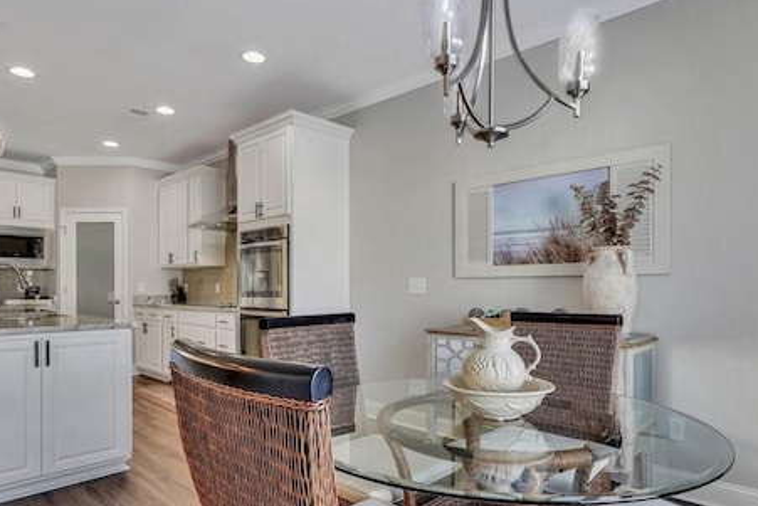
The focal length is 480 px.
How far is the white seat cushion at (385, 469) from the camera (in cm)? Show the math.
Opposite edges: (332, 439), (442, 480)
True size: about 31.0 cm
Apparent size = sqrt((442 - 332)^2 + (480 - 439)^2) = 117 px
Depth = focal length * true size / apparent size = 480 * 31.0 / 117 = 127.2 cm
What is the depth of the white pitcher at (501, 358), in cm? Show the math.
Opposite edges: (463, 361), (540, 361)
True size: about 22.9 cm
Apparent size = 540 - 463 = 77 px
Depth = focal length * true size / apparent size = 480 * 22.9 / 77 = 142.8 cm
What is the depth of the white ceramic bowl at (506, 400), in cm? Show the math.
Opposite edges: (445, 386), (555, 388)
True size: about 32.2 cm
Apparent size = sqrt((555 - 445)^2 + (388 - 386)^2) = 110 px
Depth = focal length * true size / apparent size = 480 * 32.2 / 110 = 140.5 cm
